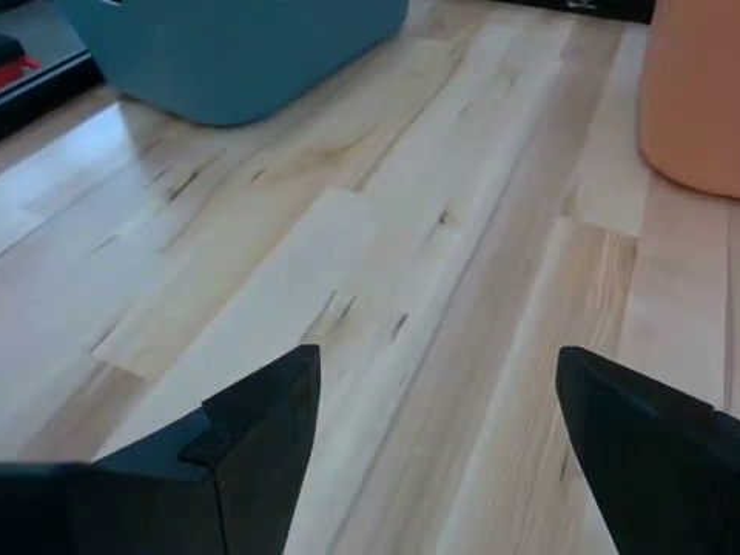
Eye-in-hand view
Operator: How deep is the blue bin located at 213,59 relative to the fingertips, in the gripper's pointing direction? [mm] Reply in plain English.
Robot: Looks like 228 millimeters.
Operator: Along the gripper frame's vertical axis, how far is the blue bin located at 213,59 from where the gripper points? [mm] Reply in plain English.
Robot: 79 millimeters up.
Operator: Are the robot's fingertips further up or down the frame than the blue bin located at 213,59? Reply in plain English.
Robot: The robot's fingertips are further down in the frame.
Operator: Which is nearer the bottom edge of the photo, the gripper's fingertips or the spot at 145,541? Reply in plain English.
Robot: The spot at 145,541 is nearer the bottom of the photo than the gripper's fingertips.
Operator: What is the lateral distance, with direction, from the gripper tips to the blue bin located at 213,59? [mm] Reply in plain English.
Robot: Approximately 118 millimeters to the left.
